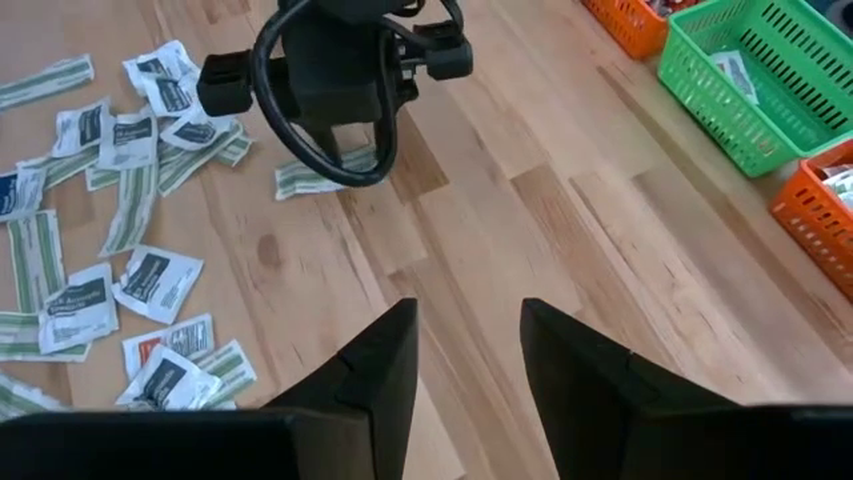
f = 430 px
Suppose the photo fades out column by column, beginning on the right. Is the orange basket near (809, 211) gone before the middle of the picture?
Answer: Yes.
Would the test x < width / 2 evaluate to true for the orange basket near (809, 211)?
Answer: No.
